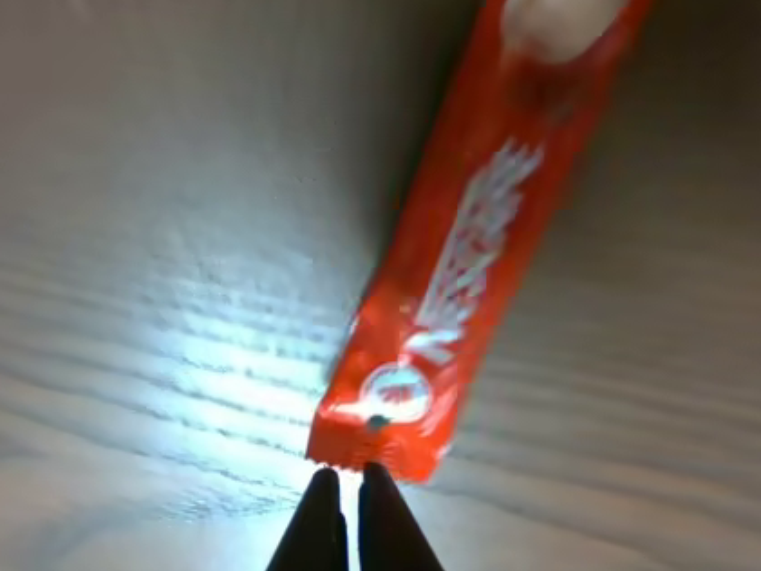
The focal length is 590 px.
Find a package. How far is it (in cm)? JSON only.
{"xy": [555, 26], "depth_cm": 10.8}
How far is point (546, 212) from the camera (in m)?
0.12
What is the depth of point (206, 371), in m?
0.14
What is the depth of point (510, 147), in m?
0.12
